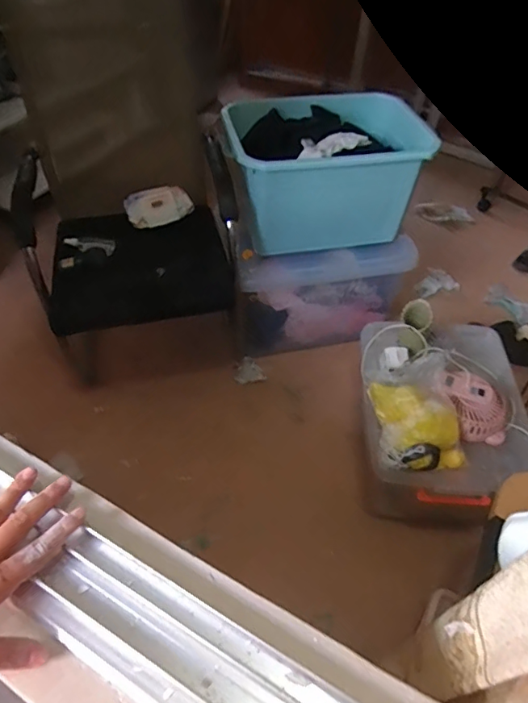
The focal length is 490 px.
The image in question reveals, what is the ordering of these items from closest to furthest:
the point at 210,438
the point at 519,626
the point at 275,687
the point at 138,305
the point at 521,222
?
the point at 519,626 < the point at 275,687 < the point at 138,305 < the point at 210,438 < the point at 521,222

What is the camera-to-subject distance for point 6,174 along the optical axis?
7.322 feet

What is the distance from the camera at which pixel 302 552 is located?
1365 millimetres

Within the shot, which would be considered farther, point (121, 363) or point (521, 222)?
point (521, 222)

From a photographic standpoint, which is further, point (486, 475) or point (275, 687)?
point (486, 475)

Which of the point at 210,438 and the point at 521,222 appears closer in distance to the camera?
the point at 210,438

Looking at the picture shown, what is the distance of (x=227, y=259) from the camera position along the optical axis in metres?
1.347

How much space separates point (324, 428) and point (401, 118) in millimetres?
1005

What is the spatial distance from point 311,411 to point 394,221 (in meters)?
0.646

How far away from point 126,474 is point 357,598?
0.712 metres

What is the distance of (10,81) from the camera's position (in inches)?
86.95

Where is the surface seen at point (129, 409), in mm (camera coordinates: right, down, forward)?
(-426, 185, 1555)

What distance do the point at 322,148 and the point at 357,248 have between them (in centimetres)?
31.0

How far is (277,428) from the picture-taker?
5.121 feet

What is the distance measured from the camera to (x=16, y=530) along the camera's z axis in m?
0.395

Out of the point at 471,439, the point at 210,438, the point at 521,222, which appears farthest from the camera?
the point at 521,222

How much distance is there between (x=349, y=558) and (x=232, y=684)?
106.7 centimetres

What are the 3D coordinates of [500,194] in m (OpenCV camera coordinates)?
(1.109, -0.735, 2.296)

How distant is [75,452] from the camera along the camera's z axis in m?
1.440

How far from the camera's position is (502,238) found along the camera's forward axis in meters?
2.201

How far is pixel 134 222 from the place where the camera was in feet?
4.796

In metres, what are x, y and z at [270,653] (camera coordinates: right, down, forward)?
(0.005, 0.225, 0.365)

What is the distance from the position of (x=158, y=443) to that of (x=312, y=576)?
571 millimetres
